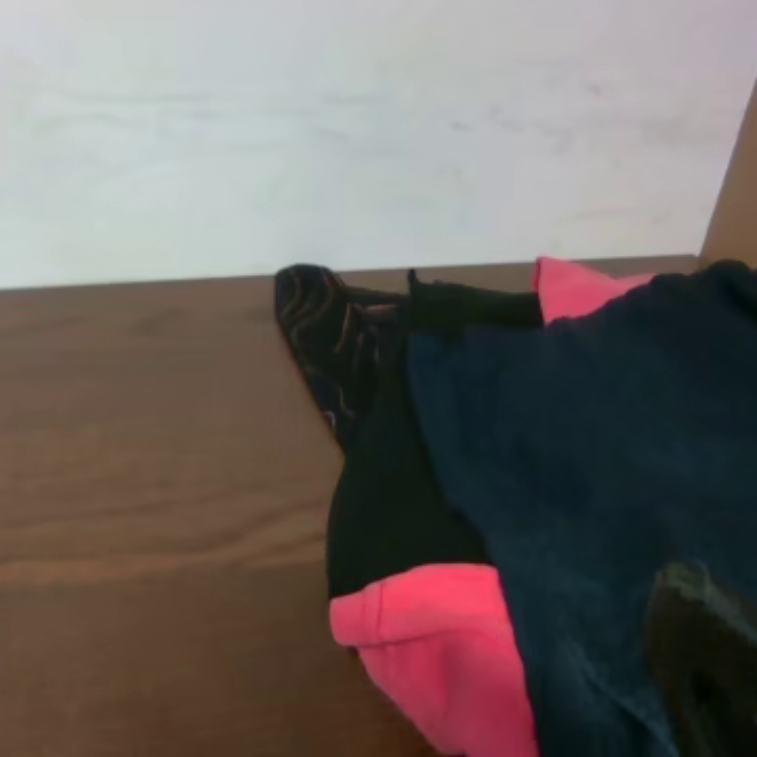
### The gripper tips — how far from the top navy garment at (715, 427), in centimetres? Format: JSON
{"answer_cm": 34.5}

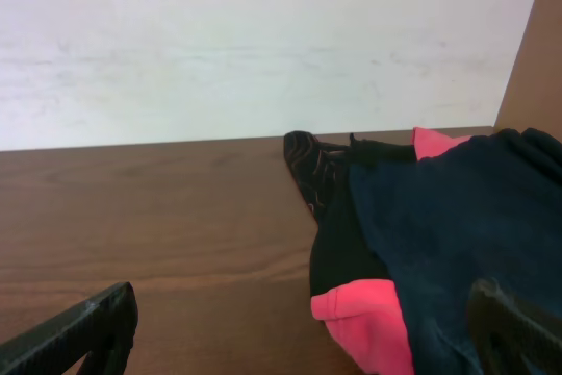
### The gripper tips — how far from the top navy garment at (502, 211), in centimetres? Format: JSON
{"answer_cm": 34.4}

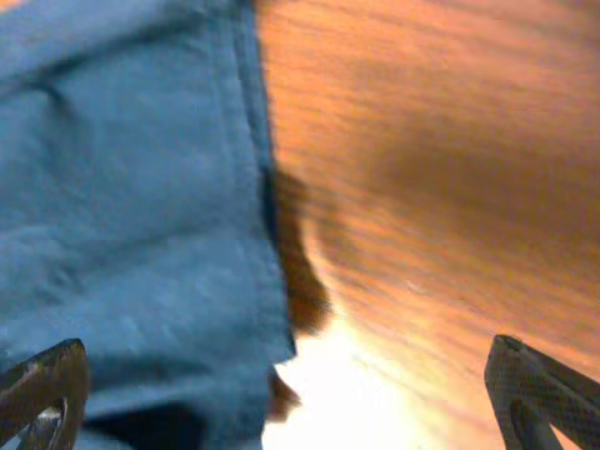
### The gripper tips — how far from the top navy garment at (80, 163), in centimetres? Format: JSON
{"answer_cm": 17.0}

